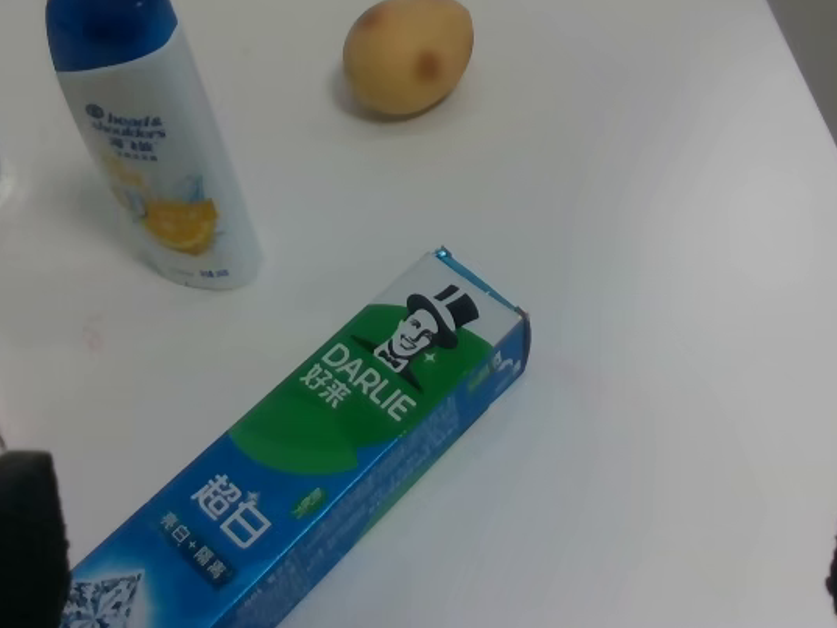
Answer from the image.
How far ahead along the tool axis is the blue-green toothpaste box at (307,486) from the TCP (cm)?
21 cm

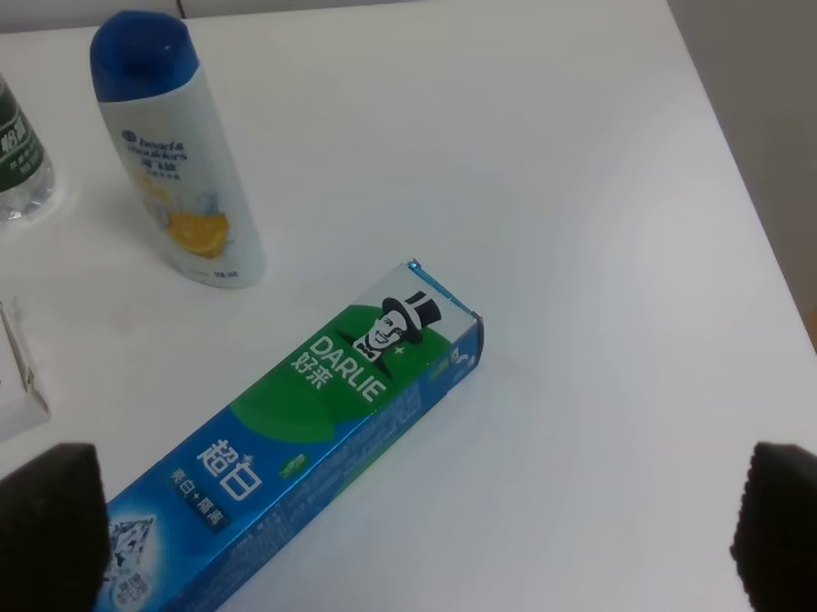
How far ahead along the tool axis is the toothpaste box at (307,434) from the TCP (cm)?
22 cm

